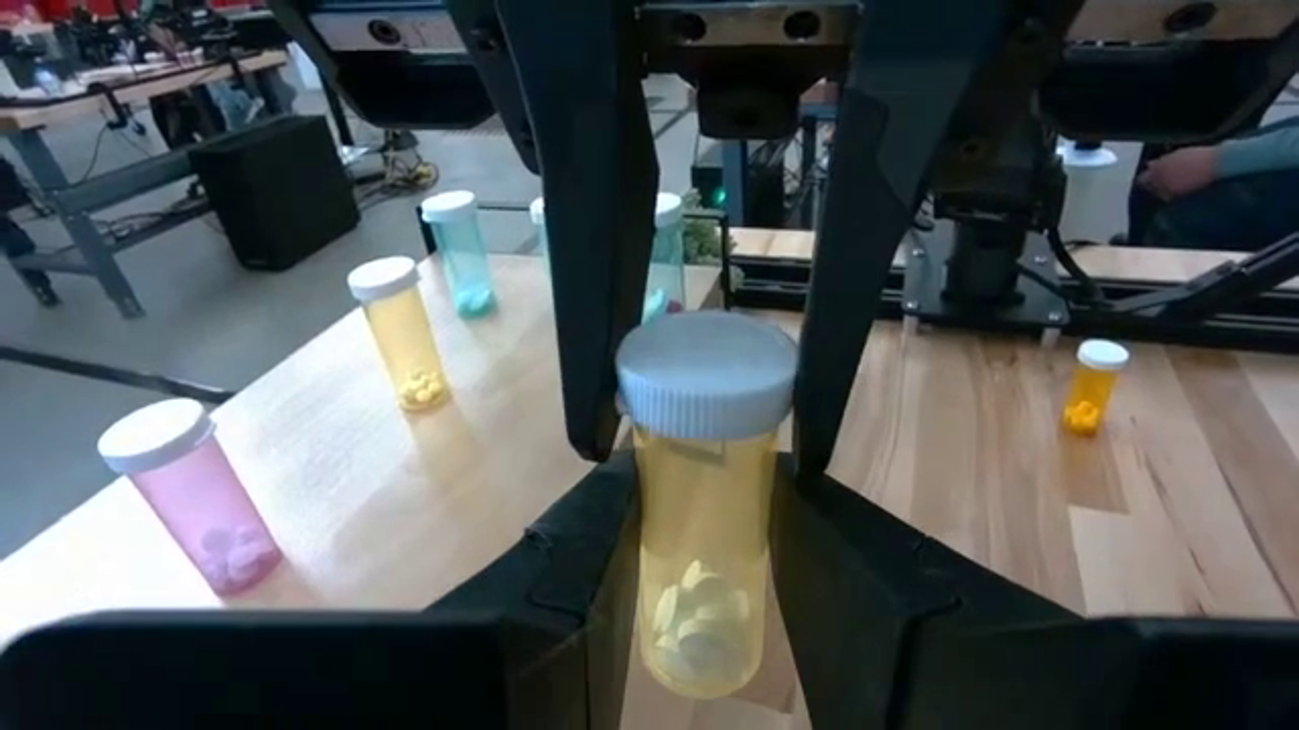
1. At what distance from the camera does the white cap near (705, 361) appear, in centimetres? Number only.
9.1
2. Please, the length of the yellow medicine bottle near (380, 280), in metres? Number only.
0.066
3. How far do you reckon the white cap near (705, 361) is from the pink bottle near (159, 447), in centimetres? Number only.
16.9
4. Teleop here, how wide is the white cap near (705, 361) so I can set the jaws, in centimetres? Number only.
2.4
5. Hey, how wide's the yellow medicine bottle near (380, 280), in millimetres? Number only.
24
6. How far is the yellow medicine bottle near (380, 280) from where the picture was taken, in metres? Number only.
0.262
